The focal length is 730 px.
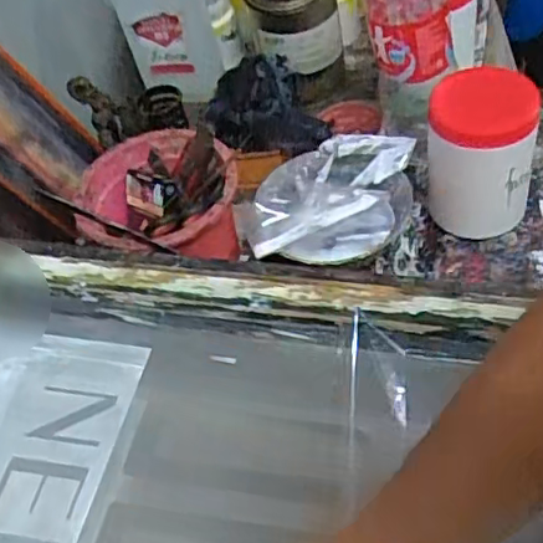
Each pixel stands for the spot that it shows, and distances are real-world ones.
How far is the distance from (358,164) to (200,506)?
0.415 meters

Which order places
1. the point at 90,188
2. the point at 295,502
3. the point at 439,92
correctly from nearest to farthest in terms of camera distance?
the point at 295,502 → the point at 439,92 → the point at 90,188

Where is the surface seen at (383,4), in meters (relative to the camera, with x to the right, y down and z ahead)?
(0.110, -0.262, 0.708)

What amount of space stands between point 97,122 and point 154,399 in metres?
0.375

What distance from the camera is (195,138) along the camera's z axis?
0.715 meters

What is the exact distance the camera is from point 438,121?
641 mm

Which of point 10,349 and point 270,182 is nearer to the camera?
point 10,349

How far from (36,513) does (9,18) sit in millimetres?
698

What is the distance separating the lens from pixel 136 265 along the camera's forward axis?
1.764 ft

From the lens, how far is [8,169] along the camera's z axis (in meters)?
0.736

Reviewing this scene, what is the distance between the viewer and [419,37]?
67.1 cm

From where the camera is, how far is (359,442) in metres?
0.456

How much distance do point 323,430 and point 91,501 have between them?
153 mm

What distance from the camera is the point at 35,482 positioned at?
483 mm

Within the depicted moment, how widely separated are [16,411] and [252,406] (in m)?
0.164

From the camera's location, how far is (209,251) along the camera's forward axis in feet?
2.178

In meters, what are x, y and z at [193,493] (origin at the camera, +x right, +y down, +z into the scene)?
(-0.048, 0.138, 0.459)

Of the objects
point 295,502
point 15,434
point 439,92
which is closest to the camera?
point 295,502

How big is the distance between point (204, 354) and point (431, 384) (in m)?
0.165

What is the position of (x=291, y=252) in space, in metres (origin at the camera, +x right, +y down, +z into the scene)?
(0.020, -0.019, 0.728)

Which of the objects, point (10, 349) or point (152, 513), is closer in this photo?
point (152, 513)

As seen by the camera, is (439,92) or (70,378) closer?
(70,378)

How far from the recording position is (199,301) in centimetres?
50.7
